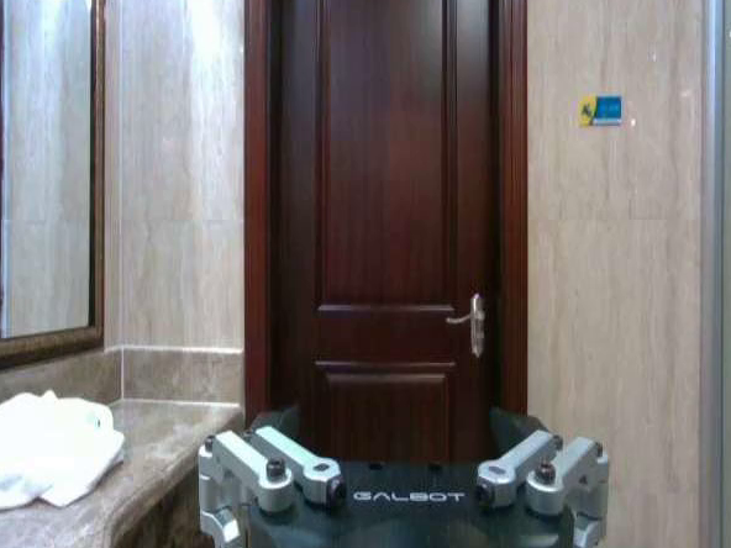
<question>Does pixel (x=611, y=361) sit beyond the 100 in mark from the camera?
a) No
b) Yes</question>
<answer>a) No</answer>
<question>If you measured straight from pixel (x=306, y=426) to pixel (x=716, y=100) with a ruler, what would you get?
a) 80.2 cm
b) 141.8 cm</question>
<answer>b) 141.8 cm</answer>
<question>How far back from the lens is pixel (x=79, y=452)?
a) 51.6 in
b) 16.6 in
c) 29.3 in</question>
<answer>c) 29.3 in</answer>
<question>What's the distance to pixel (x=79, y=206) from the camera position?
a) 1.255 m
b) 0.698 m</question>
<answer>a) 1.255 m</answer>
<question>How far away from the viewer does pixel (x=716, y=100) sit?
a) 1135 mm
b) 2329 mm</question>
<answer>a) 1135 mm</answer>
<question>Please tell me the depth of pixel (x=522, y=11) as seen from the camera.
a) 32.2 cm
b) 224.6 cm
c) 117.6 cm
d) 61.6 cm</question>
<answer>c) 117.6 cm</answer>
